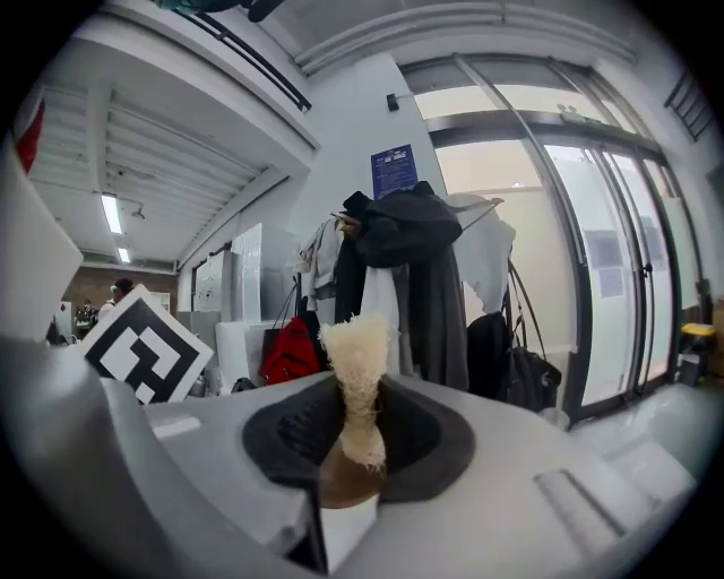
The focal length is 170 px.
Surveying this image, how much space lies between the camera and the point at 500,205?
1038 millimetres

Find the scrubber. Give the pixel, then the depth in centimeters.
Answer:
(359, 365), 8.6 centimeters

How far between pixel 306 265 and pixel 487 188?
1509 millimetres

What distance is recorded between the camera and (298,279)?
1006 mm

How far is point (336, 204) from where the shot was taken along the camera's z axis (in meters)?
1.201

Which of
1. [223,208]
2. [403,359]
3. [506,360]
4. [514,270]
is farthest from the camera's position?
[223,208]

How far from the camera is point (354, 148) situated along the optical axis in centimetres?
118.6

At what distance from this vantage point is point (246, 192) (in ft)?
5.764

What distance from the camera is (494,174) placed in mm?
1060

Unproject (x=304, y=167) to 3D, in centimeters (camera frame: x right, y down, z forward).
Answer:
(-55.6, -114.2, 136.1)

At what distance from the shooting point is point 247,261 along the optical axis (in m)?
1.071

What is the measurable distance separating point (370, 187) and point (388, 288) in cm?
88.8

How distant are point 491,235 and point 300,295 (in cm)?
102.7

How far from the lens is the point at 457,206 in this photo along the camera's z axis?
60.4cm

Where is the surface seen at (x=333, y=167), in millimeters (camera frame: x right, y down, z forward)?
(-261, -1034, 1264)

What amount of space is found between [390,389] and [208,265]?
1877 millimetres

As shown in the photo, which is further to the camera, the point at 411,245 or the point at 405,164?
the point at 405,164

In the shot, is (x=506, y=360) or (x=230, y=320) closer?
(x=506, y=360)
